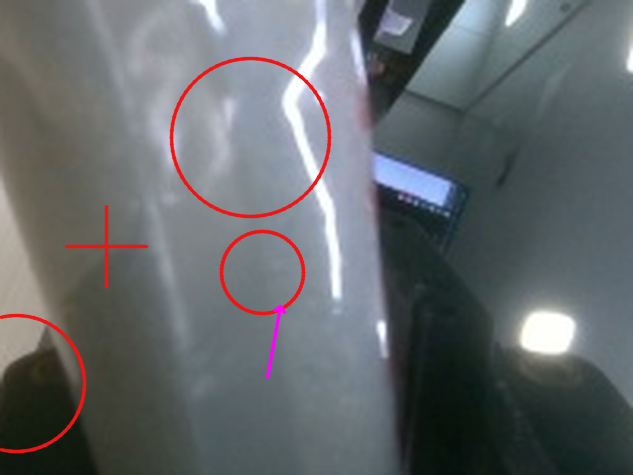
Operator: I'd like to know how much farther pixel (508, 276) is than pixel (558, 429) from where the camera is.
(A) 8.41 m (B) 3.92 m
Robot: (B)
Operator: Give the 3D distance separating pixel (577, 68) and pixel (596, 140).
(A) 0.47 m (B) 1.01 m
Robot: (A)
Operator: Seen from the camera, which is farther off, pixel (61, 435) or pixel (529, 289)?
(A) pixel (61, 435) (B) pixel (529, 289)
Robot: (B)
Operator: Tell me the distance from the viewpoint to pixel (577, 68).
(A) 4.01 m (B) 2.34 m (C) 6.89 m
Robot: (A)
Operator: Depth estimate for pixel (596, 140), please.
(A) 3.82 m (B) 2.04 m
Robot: (A)
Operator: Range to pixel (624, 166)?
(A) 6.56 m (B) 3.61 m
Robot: (B)
